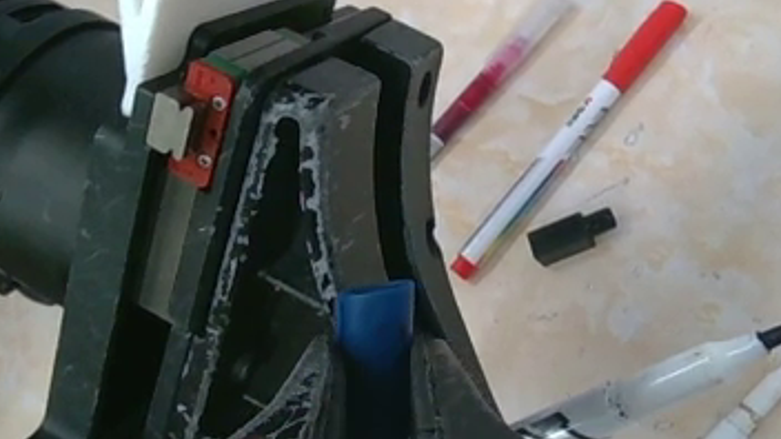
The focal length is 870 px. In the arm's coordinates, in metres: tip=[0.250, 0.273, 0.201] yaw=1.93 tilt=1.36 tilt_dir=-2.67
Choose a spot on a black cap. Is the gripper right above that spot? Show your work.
Black cap: at (573, 233)
Going straight down, the gripper lands at: (386, 359)
Error right in the picture ≈ -0.010 m, after correcting for the viewing angle (in raw pixels, the point is right of the landing spot)
Error up in the picture ≈ 0.103 m
Picture right, in the arm's axes = (cos(yaw), sin(yaw)) = (cos(1.93), sin(1.93)) = (-0.352, 0.936)
Picture up, in the arm's axes = (-sin(yaw), cos(yaw)) = (-0.936, -0.352)
Move = error right × picture right + error up × picture up = -0.010 × (-0.352, 0.936) + 0.103 × (-0.936, -0.352) = (-0.093, -0.046) m
New position = tip + move = (0.250, 0.273) + (-0.093, -0.046) = (0.157, 0.227) m
Length of the move = √((-0.093)² + (-0.046)²) = 0.104 m
Lined up (within 0.02 m)? 0.104 ≥ 0.02, so no
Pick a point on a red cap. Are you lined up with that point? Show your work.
Red cap: at (657, 29)
Going straight down, the gripper lands at: (386, 359)
Error right in the picture ≈ 0.033 m
Error up in the picture ≈ 0.184 m
Picture right, in the arm's axes = (cos(yaw), sin(yaw)) = (cos(1.93), sin(1.93)) = (-0.352, 0.936)
Picture up, in the arm's axes = (-sin(yaw), cos(yaw)) = (-0.936, -0.352)
Move = error right × picture right + error up × picture up = 0.033 × (-0.352, 0.936) + 0.184 × (-0.936, -0.352) = (-0.184, -0.034) m
New position = tip + move = (0.250, 0.273) + (-0.184, -0.034) = (0.066, 0.239) m
Length of the move = √((-0.184)² + (-0.034)²) = 0.187 m
Lined up (within 0.02 m)? 0.187 ≥ 0.02, so no
